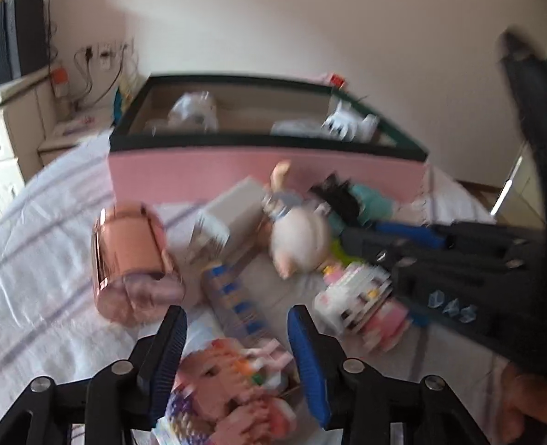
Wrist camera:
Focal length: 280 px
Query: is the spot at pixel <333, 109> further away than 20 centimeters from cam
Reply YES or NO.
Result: YES
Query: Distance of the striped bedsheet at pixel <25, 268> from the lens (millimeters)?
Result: 132 millimeters
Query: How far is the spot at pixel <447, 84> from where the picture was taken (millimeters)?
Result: 1549 millimeters
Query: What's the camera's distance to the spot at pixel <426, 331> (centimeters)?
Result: 15.7 centimeters
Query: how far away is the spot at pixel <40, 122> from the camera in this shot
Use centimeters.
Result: 80.8 centimeters
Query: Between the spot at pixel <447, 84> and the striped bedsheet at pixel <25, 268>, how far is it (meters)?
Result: 2.237 meters
